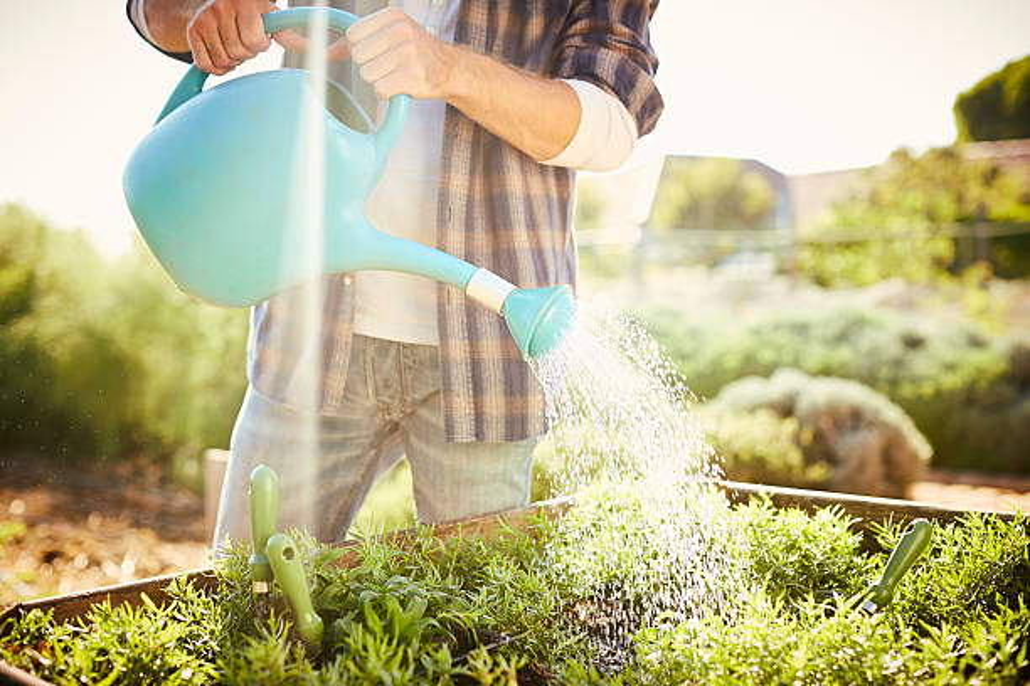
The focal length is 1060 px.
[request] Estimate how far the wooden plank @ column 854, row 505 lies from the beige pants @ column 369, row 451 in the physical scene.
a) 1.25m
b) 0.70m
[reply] b)
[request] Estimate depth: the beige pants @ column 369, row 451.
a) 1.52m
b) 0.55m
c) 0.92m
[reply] a)
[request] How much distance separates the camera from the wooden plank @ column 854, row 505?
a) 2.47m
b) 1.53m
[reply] b)
